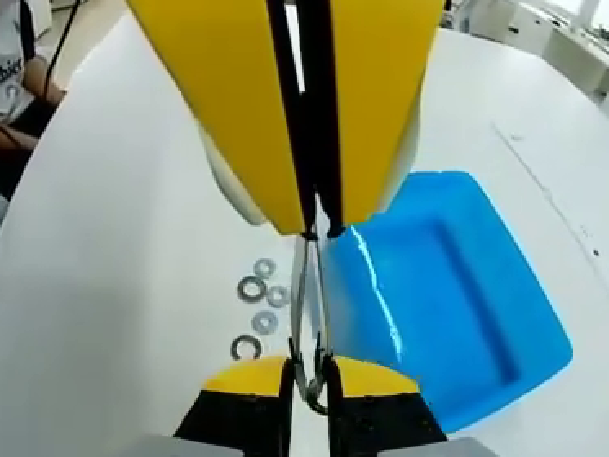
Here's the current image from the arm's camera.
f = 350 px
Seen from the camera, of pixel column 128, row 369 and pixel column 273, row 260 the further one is pixel column 273, row 260.
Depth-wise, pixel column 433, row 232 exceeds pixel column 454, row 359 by 7.0cm.
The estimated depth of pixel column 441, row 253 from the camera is 26.2cm.
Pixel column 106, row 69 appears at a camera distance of 38.7cm.
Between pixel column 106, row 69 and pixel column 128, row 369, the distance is 40.6cm.
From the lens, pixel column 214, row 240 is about 24.4cm away.
